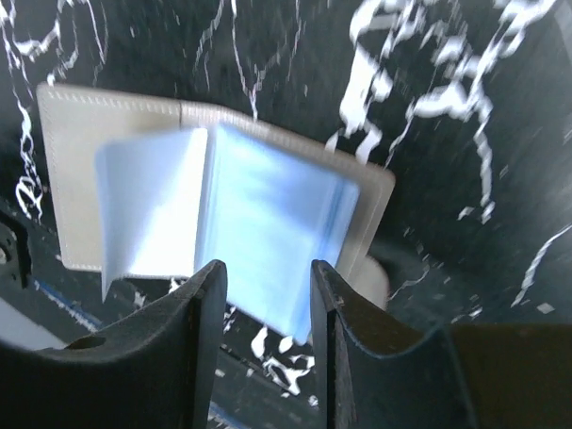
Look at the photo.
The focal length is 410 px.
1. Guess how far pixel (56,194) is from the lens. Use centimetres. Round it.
Close to 20 centimetres.
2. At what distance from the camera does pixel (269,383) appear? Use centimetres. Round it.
Close to 26 centimetres.
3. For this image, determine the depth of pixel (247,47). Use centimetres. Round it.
About 17 centimetres from the camera.
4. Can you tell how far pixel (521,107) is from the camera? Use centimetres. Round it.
The depth is 13 centimetres.
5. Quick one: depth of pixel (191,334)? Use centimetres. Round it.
The camera is 9 centimetres from pixel (191,334).
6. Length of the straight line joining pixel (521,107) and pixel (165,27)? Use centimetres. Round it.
About 15 centimetres apart.
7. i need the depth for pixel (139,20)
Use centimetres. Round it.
Approximately 19 centimetres.
